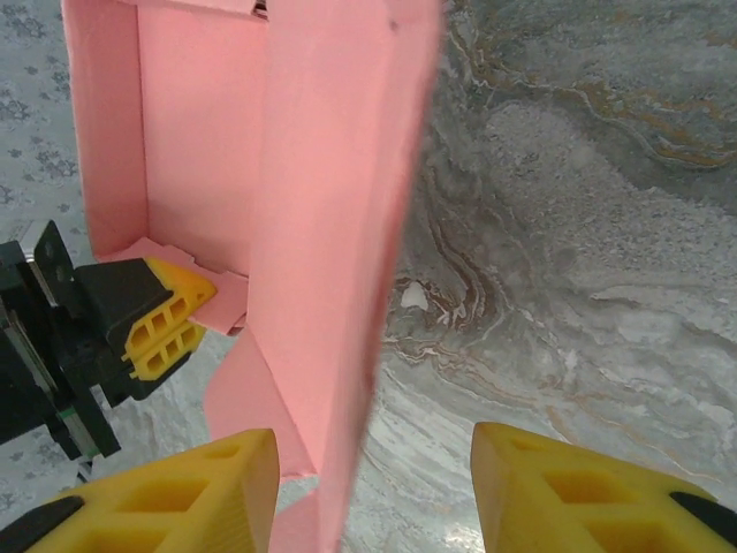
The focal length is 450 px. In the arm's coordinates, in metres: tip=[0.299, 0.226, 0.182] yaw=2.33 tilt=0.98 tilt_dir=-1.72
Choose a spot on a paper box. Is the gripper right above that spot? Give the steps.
Paper box: pixel (249, 131)
Where the gripper would land: (609, 417)
Offset right in the picture ≈ -0.112 m
Offset up in the picture ≈ 0.143 m
Picture right, in the arm's axes = (cos(yaw), sin(yaw)) = (cos(2.33), sin(2.33)) = (-0.688, 0.725)
Picture up, in the arm's axes = (-sin(yaw), cos(yaw)) = (-0.725, -0.688)
Move = offset right × picture right + offset up × picture up = -0.112 × (-0.688, 0.725) + 0.143 × (-0.725, -0.688) = (-0.027, -0.180) m
Goal = tip + move = (0.299, 0.226) + (-0.027, -0.180) = (0.272, 0.046) m
Length of the move = √((-0.027)² + (-0.180)²) = 0.182 m
Lined up (within 0.02 m)? 0.182 ≥ 0.02, so no
